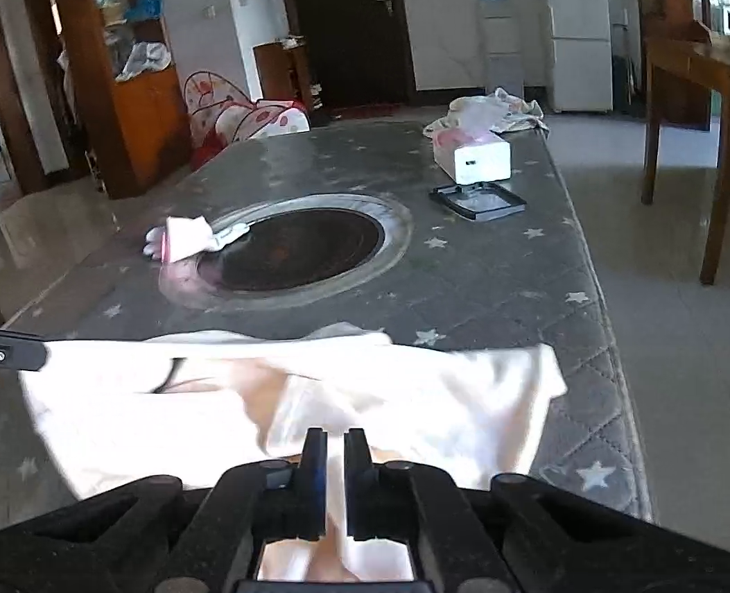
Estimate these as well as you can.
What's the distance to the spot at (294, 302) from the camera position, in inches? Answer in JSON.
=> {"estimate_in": 20.3}
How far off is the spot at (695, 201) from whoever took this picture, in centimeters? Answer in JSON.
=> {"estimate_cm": 212.3}
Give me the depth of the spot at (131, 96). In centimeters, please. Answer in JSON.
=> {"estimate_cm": 319.5}
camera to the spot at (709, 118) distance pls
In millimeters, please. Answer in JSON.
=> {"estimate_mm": 3112}
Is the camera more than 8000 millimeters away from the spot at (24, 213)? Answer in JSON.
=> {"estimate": false}
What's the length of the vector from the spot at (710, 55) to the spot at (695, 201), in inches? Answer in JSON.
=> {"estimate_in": 38.8}
